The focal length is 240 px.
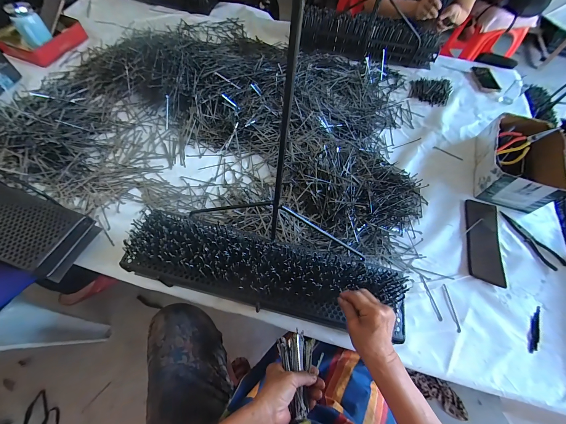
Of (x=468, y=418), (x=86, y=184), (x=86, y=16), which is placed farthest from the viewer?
(x=86, y=16)

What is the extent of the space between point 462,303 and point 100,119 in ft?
3.974

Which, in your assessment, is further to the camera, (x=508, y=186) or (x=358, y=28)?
(x=358, y=28)

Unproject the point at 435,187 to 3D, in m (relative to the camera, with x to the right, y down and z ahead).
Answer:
(0.473, -0.077, 0.750)

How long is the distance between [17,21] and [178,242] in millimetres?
1093

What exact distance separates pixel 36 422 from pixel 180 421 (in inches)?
34.50

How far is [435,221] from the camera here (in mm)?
703

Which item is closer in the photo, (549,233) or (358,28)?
(549,233)

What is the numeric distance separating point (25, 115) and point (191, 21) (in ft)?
2.753

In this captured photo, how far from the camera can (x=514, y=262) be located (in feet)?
2.173

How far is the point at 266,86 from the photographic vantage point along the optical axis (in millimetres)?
882

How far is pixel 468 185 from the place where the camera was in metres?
0.809

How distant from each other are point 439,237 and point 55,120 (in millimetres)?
1185

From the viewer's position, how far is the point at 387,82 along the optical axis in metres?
1.038

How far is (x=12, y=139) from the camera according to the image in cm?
66.2

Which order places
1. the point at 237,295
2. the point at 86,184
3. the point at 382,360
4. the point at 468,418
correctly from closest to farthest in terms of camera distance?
the point at 382,360 < the point at 237,295 < the point at 86,184 < the point at 468,418

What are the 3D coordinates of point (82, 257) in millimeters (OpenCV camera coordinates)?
(-492, 113, 592)

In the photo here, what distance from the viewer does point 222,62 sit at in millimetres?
933

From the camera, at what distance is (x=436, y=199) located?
73.9cm

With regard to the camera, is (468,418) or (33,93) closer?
(33,93)

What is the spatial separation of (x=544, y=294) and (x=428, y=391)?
1.909ft

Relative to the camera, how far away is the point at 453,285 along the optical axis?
0.615 metres

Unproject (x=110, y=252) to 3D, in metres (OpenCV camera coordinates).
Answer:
(-0.445, 0.105, 0.620)
